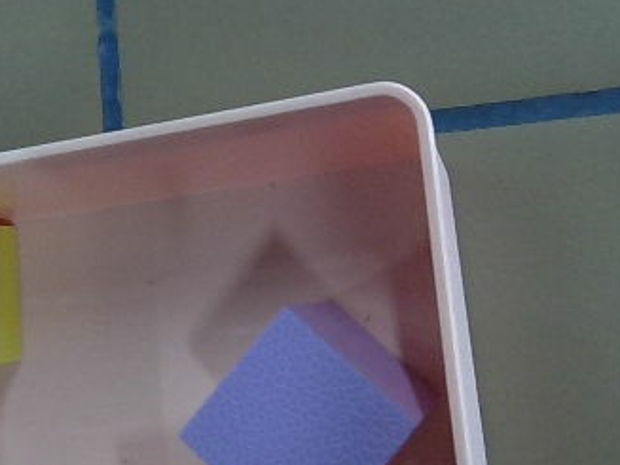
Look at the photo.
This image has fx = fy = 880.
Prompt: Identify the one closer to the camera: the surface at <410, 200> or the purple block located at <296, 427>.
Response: The purple block located at <296, 427>

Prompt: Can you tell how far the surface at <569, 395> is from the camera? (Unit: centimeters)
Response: 33.6 centimeters

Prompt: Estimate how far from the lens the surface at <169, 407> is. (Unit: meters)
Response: 0.381 meters

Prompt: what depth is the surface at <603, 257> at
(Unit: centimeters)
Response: 33.4 centimeters

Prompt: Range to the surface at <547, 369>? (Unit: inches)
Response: 13.3 inches

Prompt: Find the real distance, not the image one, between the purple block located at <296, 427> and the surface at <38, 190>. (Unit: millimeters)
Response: 136 millimeters

